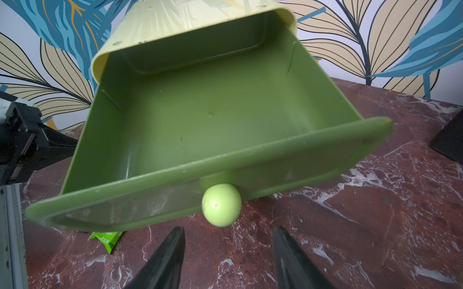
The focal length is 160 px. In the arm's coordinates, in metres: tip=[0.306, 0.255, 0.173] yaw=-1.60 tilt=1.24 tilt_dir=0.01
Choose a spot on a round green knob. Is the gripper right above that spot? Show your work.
Round green knob: pixel (221, 198)
Where the gripper would land: (228, 235)
Offset right in the image ≈ -0.001 m
Offset up in the image ≈ 0.010 m
Image right, in the arm's axes = (cos(yaw), sin(yaw)) = (cos(-1.60), sin(-1.60)) = (-0.029, -1.000)
Image up, in the arm's axes = (-sin(yaw), cos(yaw)) = (1.000, -0.029)
Move = offset right · image right + offset up · image up = -0.001 · (-0.029, -1.000) + 0.010 · (1.000, -0.029) = (0.010, 0.001) m
New position = tip + move = (0.306, 0.255) + (0.010, 0.001) = (0.316, 0.256) m
Distance to move = √(0.010² + 0.001²) = 0.010 m
Lined up (within 0.02 m)? 0.010 < 0.02, so yes
